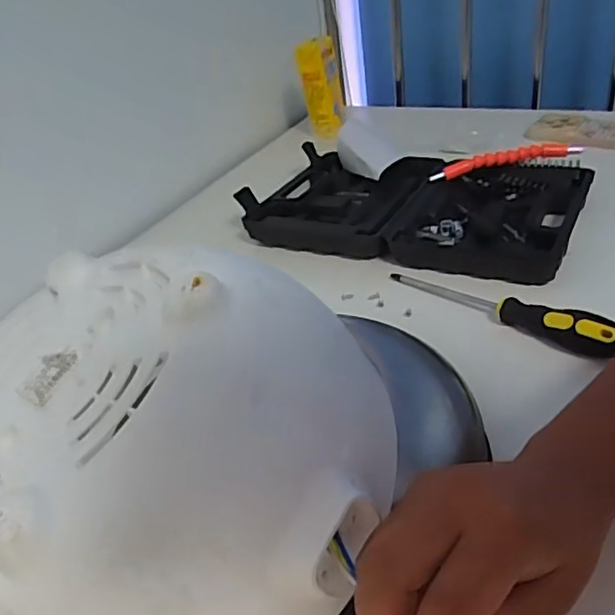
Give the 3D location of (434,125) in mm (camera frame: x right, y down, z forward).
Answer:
(195, -275, 889)

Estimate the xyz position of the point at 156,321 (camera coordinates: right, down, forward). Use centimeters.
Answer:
(-6.2, 0.7, 24.8)

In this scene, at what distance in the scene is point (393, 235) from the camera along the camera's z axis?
0.57 m

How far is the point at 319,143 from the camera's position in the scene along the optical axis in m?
0.96

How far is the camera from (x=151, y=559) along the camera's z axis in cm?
20.1

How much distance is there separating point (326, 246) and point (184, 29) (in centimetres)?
42.1

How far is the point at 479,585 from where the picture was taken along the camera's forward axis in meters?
0.18

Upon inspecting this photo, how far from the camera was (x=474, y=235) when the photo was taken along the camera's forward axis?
0.58 meters

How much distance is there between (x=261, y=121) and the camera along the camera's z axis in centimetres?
102.3

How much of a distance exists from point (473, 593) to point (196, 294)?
0.500ft

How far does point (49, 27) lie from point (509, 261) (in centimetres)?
68.4

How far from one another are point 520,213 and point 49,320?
47.5cm

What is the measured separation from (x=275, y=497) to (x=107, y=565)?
61mm

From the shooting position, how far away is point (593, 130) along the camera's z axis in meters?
0.77

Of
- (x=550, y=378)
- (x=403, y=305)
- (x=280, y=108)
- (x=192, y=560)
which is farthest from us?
(x=280, y=108)

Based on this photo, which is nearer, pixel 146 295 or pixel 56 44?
pixel 146 295

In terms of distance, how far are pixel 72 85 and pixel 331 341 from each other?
794mm

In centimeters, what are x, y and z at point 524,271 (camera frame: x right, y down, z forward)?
(20.1, -3.3, 51.8)

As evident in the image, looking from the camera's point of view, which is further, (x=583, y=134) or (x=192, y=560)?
(x=583, y=134)

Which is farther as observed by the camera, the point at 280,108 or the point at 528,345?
the point at 280,108

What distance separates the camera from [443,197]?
2.118 feet

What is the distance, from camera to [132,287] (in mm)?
287

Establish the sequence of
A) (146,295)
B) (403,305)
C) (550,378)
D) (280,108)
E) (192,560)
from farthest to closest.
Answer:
(280,108)
(403,305)
(550,378)
(146,295)
(192,560)
